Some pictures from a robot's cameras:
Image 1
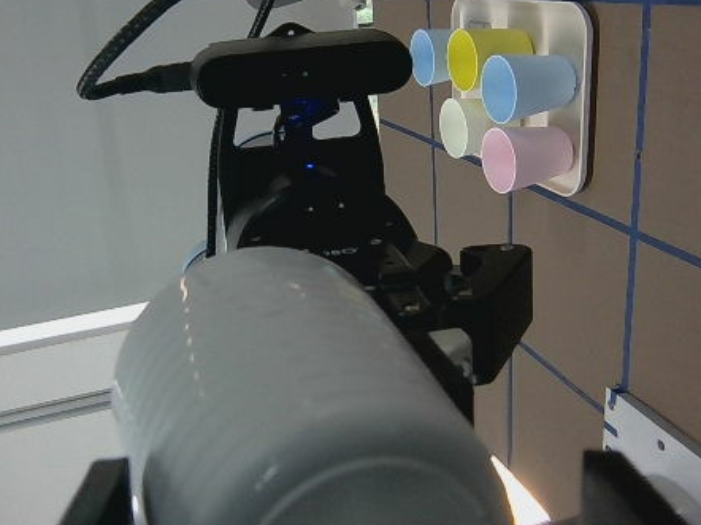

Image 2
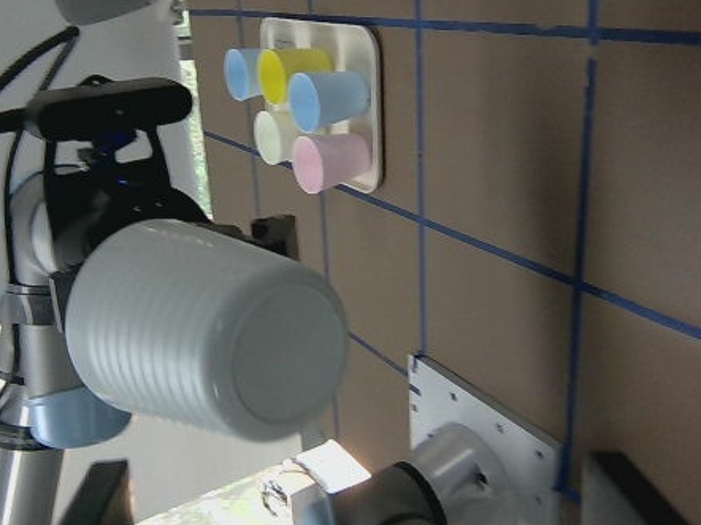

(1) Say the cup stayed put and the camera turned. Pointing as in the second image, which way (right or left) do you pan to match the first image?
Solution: left
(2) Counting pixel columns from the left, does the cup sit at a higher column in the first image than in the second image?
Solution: yes
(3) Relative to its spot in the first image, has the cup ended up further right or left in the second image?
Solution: left
